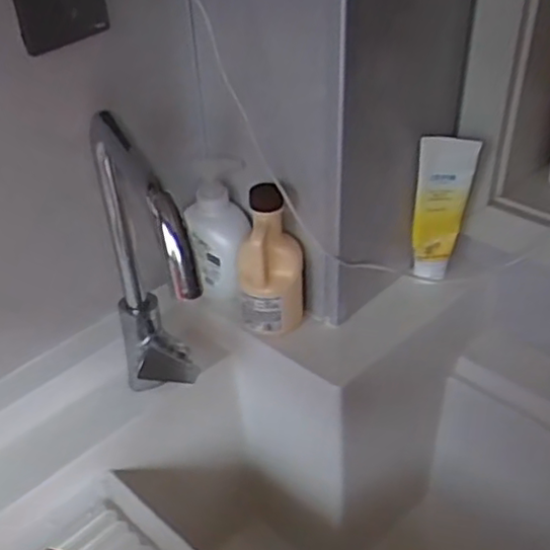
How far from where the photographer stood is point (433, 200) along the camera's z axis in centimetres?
79.9

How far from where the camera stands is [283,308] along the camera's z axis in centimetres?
74.7

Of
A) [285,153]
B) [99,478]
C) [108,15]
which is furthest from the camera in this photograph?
[285,153]

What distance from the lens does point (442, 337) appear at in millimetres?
838

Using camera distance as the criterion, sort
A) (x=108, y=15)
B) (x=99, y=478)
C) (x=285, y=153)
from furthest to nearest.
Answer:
(x=285, y=153), (x=99, y=478), (x=108, y=15)

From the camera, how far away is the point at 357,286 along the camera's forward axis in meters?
0.765

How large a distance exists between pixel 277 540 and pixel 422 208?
482 mm

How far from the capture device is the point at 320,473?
784 mm

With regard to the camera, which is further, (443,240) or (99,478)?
(443,240)

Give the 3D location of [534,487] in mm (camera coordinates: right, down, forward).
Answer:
(300, 248, 809)

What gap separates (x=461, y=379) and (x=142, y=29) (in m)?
0.546

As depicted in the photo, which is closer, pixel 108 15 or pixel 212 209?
pixel 108 15

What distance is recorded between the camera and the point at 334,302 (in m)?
0.762

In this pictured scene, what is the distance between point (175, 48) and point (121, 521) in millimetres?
465

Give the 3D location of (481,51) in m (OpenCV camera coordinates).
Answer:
(0.233, -0.253, 0.824)

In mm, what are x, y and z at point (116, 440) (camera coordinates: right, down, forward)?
(-176, 184, 747)

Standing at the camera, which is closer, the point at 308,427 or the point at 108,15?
the point at 108,15

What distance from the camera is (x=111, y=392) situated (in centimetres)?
76.2

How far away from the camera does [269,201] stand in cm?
69.7

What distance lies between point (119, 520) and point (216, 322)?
0.879ft

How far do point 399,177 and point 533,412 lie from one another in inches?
12.63

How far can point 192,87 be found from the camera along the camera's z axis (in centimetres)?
72.0

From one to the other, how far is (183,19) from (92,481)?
470 millimetres
